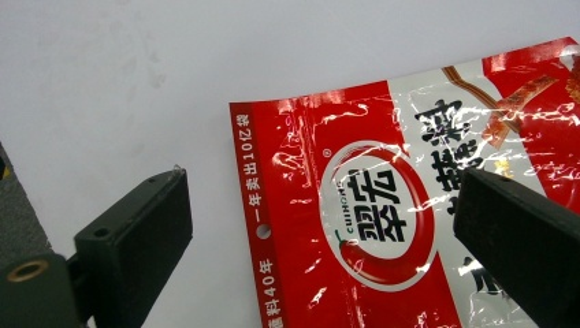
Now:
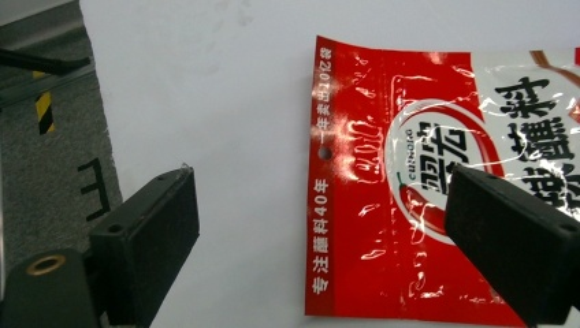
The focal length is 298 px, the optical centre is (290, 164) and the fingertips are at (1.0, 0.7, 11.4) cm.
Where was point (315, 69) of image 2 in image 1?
[235, 140]
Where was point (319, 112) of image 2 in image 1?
[249, 188]
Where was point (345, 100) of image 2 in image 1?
[272, 166]
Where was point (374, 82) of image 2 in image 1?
[296, 137]
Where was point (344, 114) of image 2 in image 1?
[273, 181]
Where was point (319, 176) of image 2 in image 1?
[262, 257]
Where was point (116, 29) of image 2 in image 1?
[25, 120]
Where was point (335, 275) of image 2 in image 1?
out of view
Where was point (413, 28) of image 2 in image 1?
[329, 55]
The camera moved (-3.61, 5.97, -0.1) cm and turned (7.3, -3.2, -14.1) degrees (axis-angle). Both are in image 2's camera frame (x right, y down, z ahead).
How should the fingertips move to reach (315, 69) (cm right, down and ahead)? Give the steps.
In image 1: (235, 140)
Lens distortion: small
Without the rotation = (235, 140) rotated by (-7.3, 3.2, 14.1) degrees = (255, 167)
Disparity in y = 167 - 69 = 98 px
Pixels from centre = 167 - 164 = 3 px
Depth = (focal length * move down - pixels from centre * move ahead) / disparity = (298 * 5.97 - 3 * (-0.1)) / 98 = (1779.06 - (-0.3)) / 98 = 1779.36 / 98 = 18.2 cm
Right of the camera = (x - centre x) * depth / focal length = (315 - 290) * 18.2 / 298 = 1.5 cm
Down from the camera = (y - centre y) * depth / focal length = (69 - 164) * 18.2 / 298 = -5.8 cm
From the fingertips = (right, down, depth) - fingertips = (1.5, -5.8, 18.2) - (1.0, 0.7, 11.4) = (0.5, -6.5, 6.8) cm
If I closed now, would that point be between the fingertips? no
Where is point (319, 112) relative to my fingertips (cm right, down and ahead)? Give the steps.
In image 1: (249, 188)
Lens distortion: small
Without the rotation = (249, 188) rotated by (-7.3, 3.2, 14.1) degrees = (256, 217)
Disparity in y = 217 - 112 = 105 px
Pixels from centre = 217 - 164 = 53 px
Depth = (focal length * move down - pixels from centre * move ahead) / disparity = (298 * 5.97 - 53 * (-0.1)) / 105 = (1779.06 - (-5.3)) / 105 = 1784.36 / 105 = 17.0 cm
Right of the camera = (x - centre x) * depth / focal length = (319 - 290) * 17.0 / 298 = 1.7 cm
Down from the camera = (y - centre y) * depth / focal length = (112 - 164) * 17.0 / 298 = -3.0 cm
From the fingertips = (right, down, depth) - fingertips = (1.7, -3.0, 17.0) - (1.0, 0.7, 11.4) = (0.7, -3.7, 5.6) cm
If I closed now, would that point be between the fingertips? no
